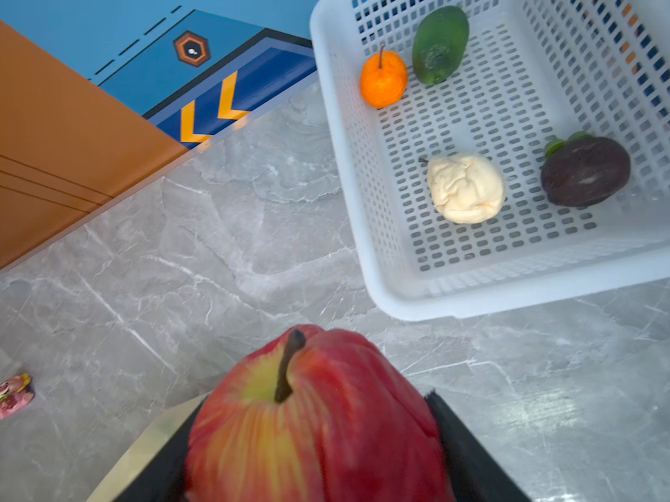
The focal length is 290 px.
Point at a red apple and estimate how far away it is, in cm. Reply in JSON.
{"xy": [314, 429], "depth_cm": 6.5}
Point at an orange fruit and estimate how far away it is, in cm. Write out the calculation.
Position in the image: (385, 78)
Opposite edges: (366, 62), (401, 96)
Apparent size = √((401 − 366)² + (96 − 62)²) = 49 px
True size ≈ 5.8 cm
Distance from the camera = focal length × true size / apparent size = 290 × 5.8 / 49 = 34.3 cm
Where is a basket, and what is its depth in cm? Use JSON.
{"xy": [605, 67], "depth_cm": 25.7}
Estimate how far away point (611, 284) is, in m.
0.189
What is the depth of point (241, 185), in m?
0.450
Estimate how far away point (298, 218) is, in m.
0.403
